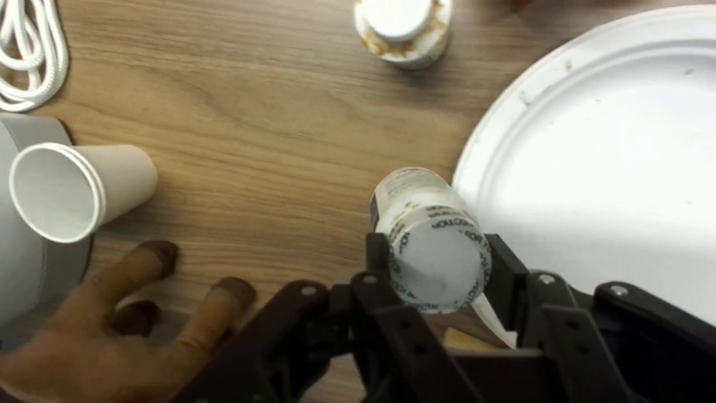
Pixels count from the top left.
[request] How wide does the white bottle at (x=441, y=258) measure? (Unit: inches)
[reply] 1.3
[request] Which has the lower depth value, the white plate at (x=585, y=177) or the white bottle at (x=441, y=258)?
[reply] white bottle
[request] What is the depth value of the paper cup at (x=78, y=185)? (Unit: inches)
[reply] 10.7
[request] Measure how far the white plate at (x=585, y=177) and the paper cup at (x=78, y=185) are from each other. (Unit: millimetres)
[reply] 321
